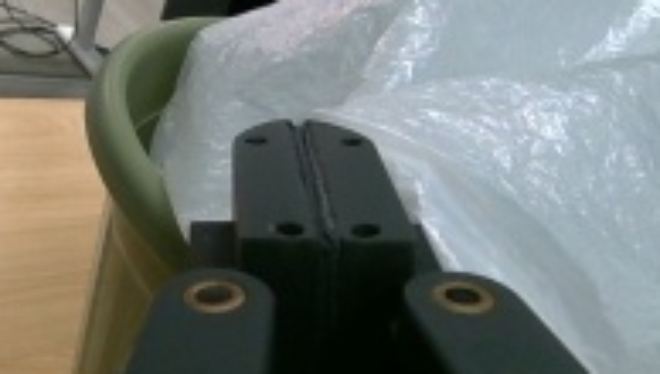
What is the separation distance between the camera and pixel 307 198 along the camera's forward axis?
0.312 feet

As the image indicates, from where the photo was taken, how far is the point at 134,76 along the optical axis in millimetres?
210

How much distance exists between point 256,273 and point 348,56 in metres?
0.098

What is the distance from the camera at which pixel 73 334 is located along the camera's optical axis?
0.381 metres

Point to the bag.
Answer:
(552,141)

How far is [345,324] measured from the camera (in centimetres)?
8.8

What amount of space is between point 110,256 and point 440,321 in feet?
0.450

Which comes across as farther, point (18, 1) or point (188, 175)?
point (18, 1)

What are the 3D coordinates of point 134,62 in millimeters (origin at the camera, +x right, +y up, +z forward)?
(-57, 36, 210)

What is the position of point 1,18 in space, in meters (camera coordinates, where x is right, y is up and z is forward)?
(-1.010, 0.519, 2.187)

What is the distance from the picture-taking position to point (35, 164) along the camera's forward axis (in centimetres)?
50.0

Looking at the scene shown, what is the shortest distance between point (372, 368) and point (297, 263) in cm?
1.7

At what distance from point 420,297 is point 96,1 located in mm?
2213

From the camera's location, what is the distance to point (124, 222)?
167 mm

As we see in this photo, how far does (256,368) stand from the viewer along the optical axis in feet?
0.214

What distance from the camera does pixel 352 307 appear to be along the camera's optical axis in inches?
3.44

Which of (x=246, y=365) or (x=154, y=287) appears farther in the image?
(x=154, y=287)
